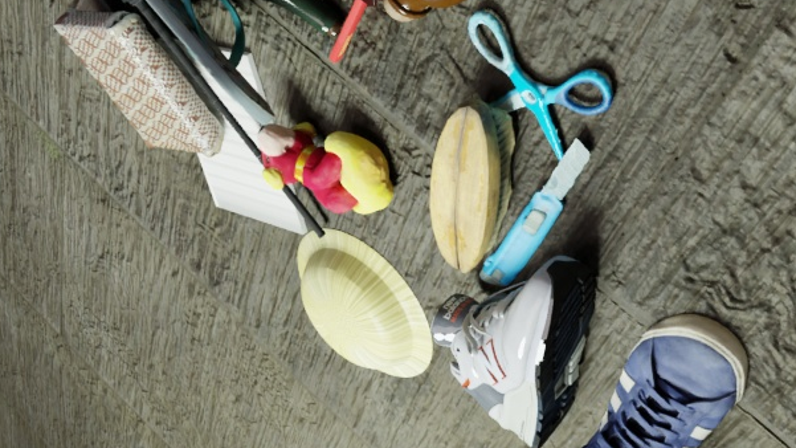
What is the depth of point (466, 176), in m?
0.972
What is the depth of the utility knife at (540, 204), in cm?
98.9
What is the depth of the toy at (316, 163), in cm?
112.8
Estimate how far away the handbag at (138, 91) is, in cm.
124.1
